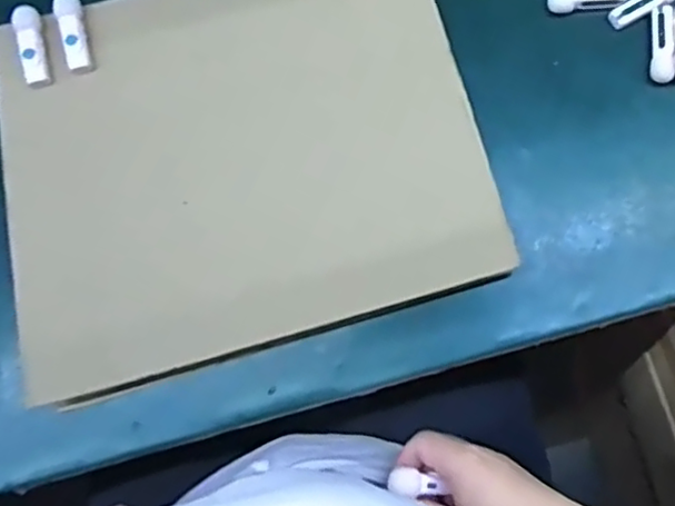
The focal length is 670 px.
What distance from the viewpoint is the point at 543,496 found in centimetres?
43.4

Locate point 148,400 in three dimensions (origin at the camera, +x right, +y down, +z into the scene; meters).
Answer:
(-0.131, 0.102, 0.523)

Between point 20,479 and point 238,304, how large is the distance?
0.622 ft

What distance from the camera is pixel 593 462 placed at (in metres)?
1.07

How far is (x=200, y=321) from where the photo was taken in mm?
504

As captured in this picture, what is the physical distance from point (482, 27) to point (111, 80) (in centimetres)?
29.6

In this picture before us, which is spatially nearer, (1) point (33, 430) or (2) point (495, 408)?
(1) point (33, 430)

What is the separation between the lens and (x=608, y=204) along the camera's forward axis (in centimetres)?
51.1

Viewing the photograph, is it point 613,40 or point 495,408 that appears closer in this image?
point 613,40

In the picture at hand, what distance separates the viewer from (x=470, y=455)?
1.515ft

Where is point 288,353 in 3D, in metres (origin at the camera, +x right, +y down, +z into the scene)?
(-0.034, 0.071, 0.521)

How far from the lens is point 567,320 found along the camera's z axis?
49.9 cm

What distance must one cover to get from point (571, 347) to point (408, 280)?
0.58 metres

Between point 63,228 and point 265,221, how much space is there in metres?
0.14

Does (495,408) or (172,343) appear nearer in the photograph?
(172,343)

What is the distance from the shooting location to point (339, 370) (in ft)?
1.69

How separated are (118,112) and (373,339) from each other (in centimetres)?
25.9

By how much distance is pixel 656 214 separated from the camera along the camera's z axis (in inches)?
19.92

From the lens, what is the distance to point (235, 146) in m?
0.52

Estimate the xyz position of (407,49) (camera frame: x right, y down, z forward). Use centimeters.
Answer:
(5.5, -16.0, 51.3)

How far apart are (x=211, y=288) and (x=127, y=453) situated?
0.13 m
